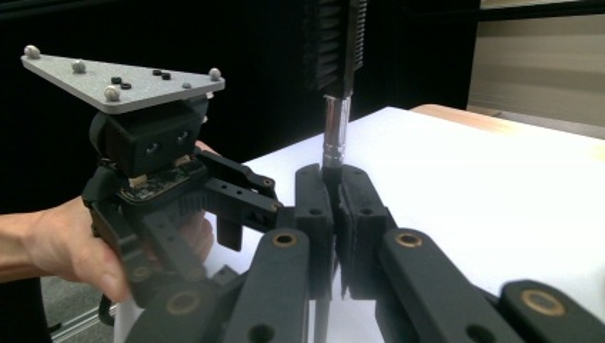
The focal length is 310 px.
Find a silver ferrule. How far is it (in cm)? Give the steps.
Location: (337, 105)
Endpoints: (335, 166), (338, 99)
Apparent span = sqrt((338 - 335)^2 + (166 - 99)^2) = 67 px
Real span: about 2.0 cm
Depth = focal length * real span / apparent span = 310 * 2.0 / 67 = 9.3 cm
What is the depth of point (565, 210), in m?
0.277
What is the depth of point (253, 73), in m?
1.055
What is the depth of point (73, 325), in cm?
118.1
